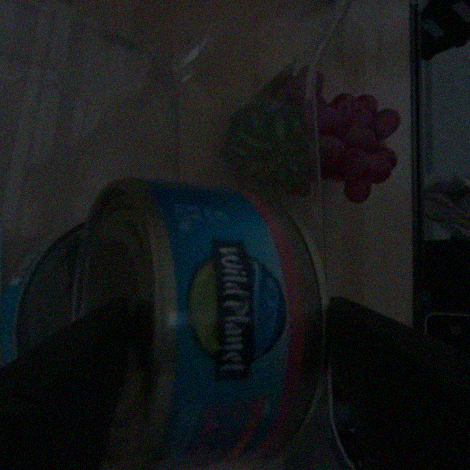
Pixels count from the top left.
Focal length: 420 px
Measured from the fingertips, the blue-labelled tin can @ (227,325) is 1.9cm away.
